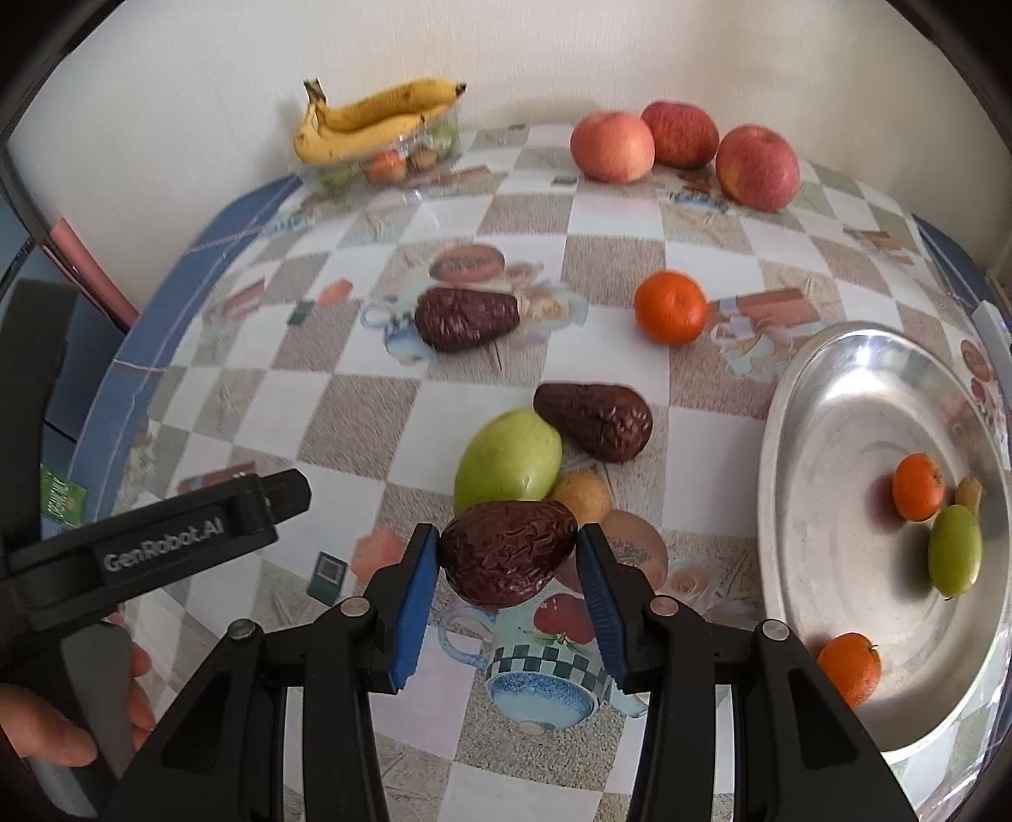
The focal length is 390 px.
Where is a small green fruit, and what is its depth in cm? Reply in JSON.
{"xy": [514, 458], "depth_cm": 14.6}
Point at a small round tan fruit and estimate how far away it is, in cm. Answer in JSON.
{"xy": [581, 492], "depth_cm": 14.6}
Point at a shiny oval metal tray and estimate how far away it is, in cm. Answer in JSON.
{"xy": [823, 469], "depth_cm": 14.7}
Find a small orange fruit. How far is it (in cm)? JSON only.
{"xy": [669, 303], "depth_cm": 16.9}
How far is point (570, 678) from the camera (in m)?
0.13
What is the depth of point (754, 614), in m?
0.13
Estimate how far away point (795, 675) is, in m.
0.05
